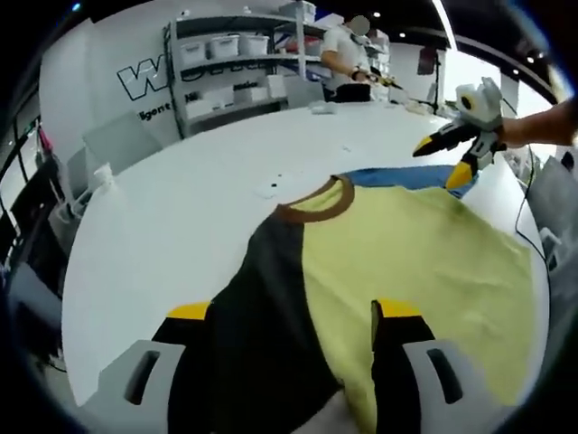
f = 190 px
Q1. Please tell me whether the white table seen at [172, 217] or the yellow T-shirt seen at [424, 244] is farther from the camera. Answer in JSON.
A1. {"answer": "white table"}

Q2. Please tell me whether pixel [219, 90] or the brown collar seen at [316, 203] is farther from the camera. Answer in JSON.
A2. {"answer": "pixel [219, 90]"}

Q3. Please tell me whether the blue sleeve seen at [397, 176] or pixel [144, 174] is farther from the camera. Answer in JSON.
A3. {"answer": "pixel [144, 174]"}

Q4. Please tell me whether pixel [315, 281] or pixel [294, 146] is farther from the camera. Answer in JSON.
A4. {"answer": "pixel [294, 146]"}

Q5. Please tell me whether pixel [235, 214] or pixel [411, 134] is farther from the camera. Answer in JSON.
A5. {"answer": "pixel [411, 134]"}

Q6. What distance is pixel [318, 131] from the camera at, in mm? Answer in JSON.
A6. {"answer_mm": 556}

